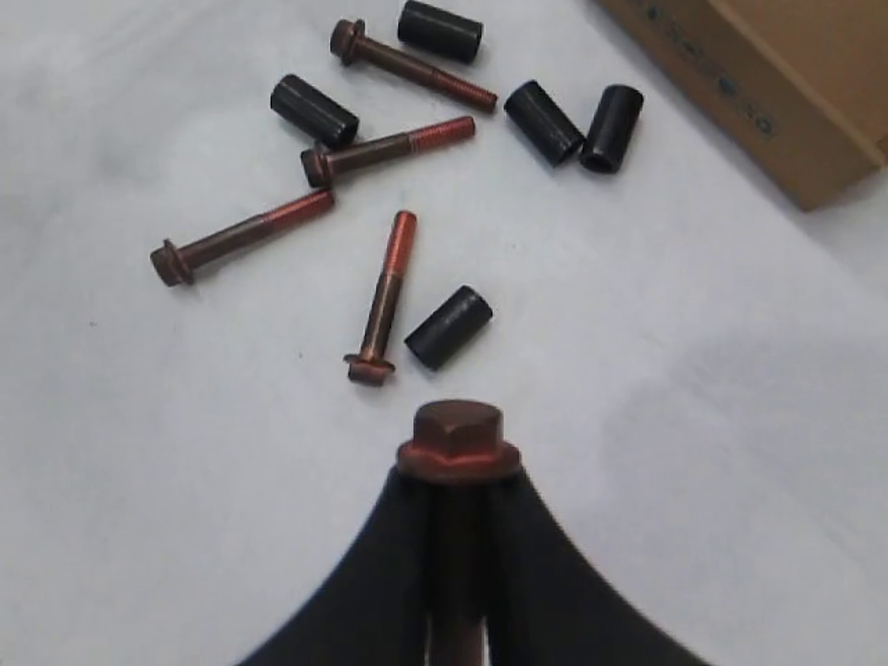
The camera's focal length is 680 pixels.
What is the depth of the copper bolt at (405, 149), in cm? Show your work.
Physical size ≈ 6.1 cm
Edges: (306, 170), (473, 135)
Apparent size = √((473 − 306)² + (170 − 135)²) = 171 px
Distance = focal length × physical size / apparent size = 680 × 6.1 / 171 = 24.3 cm
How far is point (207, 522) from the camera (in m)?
0.237
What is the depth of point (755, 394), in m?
0.248
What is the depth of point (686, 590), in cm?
23.8
